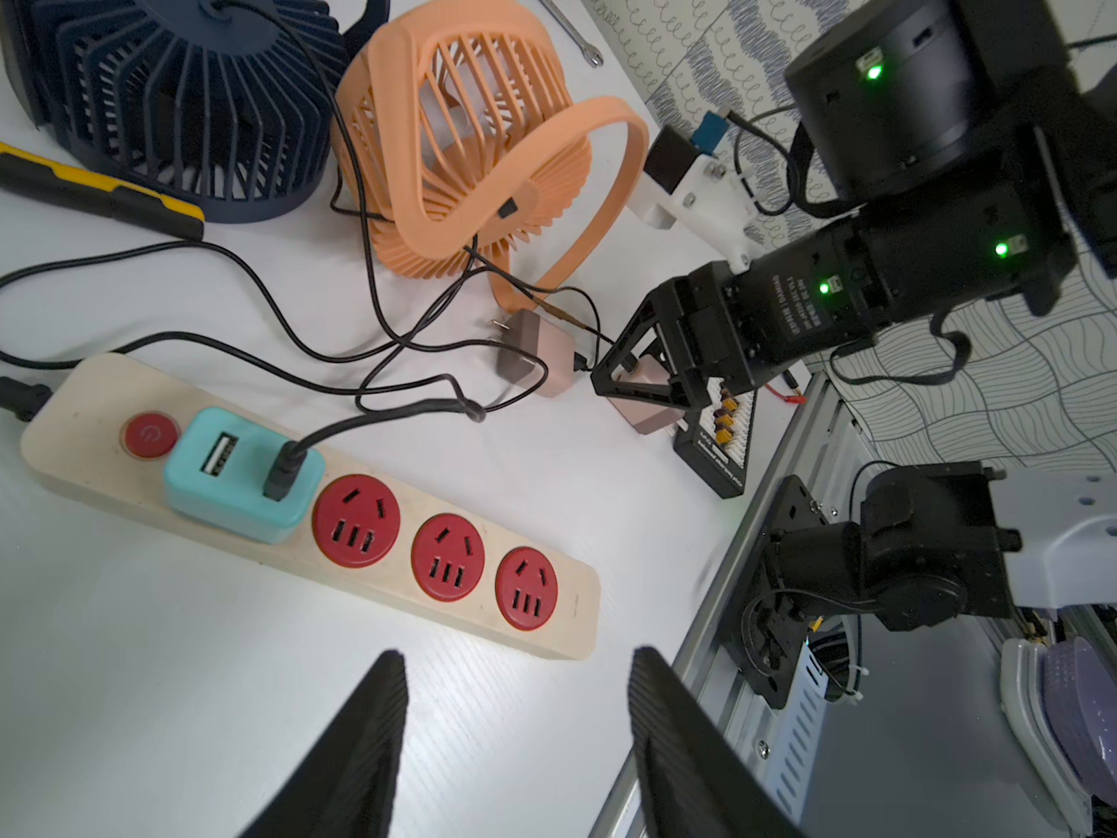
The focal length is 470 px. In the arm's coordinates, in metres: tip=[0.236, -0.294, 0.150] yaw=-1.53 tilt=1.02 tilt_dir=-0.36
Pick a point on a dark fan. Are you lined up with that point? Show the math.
Dark fan: at (181, 97)
Going straight down, the gripper lands at: (345, 657)
Offset right in the image ≈ -0.106 m
Offset up in the image ≈ 0.190 m
Image right, in the arm's axes = (cos(yaw), sin(yaw)) = (cos(-1.53), sin(-1.53)) = (0.041, -0.999)
Image up, in the arm's axes = (-sin(yaw), cos(yaw)) = (0.999, 0.041)
Move = offset right × image right + offset up × image up = -0.106 × (0.041, -0.999) + 0.190 × (0.999, 0.041) = (0.185, 0.114) m
Target = tip + move = (0.236, -0.294) + (0.185, 0.114) = (0.421, -0.180) m
Distance to move = √(0.185² + 0.114²) = 0.217 m
Lined up (within 0.02 m)? 0.217 ≥ 0.02, so no
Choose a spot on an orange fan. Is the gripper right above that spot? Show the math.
Orange fan: at (465, 120)
Going straight down, the gripper lands at: (345, 657)
Offset right in the image ≈ 0.002 m
Offset up in the image ≈ 0.218 m
Image right, in the arm's axes = (cos(yaw), sin(yaw)) = (cos(-1.53), sin(-1.53)) = (0.041, -0.999)
Image up, in the arm's axes = (-sin(yaw), cos(yaw)) = (0.999, 0.041)
Move = offset right × image right + offset up × image up = 0.002 × (0.041, -0.999) + 0.218 × (0.999, 0.041) = (0.218, 0.007) m
Target = tip + move = (0.236, -0.294) + (0.218, 0.007) = (0.454, -0.287) m
Distance to move = √(0.218² + 0.007²) = 0.218 m
Lined up (within 0.02 m)? 0.218 ≥ 0.02, so no
